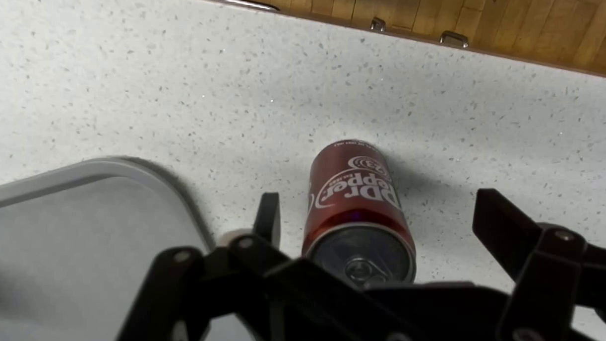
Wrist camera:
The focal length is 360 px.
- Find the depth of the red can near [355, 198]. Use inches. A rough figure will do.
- 7 in
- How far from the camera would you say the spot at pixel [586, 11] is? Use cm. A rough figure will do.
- 92 cm
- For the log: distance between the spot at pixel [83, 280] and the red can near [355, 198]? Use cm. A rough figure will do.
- 28 cm
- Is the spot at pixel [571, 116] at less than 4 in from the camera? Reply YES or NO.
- NO
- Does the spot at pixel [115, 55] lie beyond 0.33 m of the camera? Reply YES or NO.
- NO
